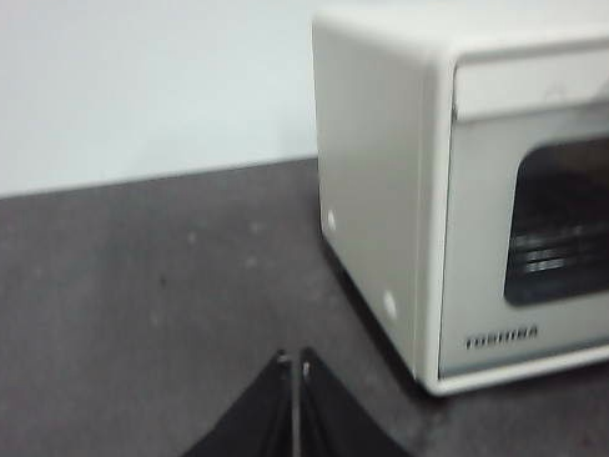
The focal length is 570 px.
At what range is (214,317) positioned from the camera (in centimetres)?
42.3

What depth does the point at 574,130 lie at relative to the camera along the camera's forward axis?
24.9cm

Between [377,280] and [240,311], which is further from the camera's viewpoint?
[240,311]

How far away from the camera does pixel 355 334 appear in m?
0.395

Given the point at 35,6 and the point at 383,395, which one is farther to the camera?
the point at 35,6

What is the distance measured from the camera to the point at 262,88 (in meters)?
0.700

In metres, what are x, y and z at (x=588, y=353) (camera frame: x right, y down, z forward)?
(0.155, 0.069, 0.313)

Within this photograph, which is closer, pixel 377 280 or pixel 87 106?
pixel 377 280

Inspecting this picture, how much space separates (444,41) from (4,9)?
1.816 feet

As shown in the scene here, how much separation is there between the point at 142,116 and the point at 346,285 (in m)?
0.368

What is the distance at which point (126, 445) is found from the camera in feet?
1.026

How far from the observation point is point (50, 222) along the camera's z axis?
60.4cm

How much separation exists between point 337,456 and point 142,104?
655 millimetres

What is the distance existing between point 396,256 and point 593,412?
5.60 inches

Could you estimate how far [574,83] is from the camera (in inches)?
9.34

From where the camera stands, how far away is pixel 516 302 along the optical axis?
287 mm

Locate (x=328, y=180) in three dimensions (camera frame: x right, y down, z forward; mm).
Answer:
(18, -36, 425)

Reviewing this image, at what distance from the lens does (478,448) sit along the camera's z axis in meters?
0.298

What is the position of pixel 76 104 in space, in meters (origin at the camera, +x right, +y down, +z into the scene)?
(-0.265, -0.144, 0.658)

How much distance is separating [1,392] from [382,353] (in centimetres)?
24.4

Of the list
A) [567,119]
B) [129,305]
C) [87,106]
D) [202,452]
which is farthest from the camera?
[87,106]

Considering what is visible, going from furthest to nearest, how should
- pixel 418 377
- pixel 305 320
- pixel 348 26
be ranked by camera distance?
pixel 305 320, pixel 348 26, pixel 418 377

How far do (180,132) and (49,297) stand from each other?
30.0 centimetres
